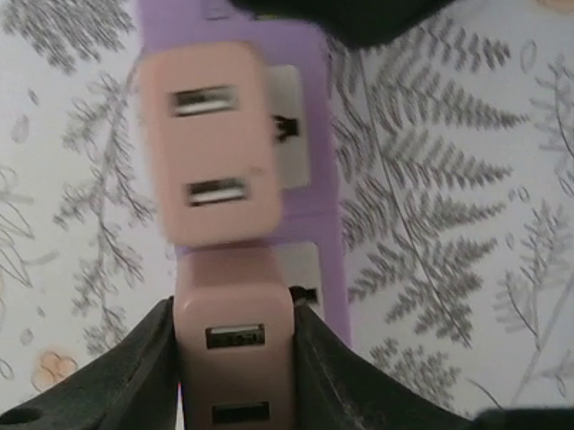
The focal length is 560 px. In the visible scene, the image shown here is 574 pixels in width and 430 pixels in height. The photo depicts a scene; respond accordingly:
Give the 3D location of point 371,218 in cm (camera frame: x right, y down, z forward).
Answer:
(2.9, 0.1, 19.8)

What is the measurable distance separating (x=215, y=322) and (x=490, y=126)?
12.8 cm

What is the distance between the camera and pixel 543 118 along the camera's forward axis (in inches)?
7.83

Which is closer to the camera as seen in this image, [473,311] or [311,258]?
[311,258]

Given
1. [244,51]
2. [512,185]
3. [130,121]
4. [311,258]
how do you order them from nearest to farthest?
[244,51] → [311,258] → [130,121] → [512,185]

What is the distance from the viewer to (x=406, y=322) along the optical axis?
20.6 cm

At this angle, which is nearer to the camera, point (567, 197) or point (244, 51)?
point (244, 51)

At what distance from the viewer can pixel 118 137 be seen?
0.18 m

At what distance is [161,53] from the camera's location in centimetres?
10.7

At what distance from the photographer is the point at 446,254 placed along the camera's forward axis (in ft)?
0.67

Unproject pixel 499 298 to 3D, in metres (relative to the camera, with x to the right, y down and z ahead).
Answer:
(0.077, 0.031, 0.209)

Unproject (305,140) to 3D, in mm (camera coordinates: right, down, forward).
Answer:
(5, -20, 156)

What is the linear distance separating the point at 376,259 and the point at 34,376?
5.10 inches

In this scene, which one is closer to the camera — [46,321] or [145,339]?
[145,339]

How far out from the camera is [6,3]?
171mm

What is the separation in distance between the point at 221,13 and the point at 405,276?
0.358ft

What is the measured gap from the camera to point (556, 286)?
21.1 centimetres

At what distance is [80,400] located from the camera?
78 millimetres

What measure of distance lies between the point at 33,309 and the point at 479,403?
0.554ft

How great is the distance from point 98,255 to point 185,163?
0.09m

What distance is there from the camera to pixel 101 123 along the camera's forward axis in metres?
0.18

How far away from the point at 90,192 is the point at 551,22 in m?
0.16

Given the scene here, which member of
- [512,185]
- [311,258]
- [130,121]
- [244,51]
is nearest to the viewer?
[244,51]
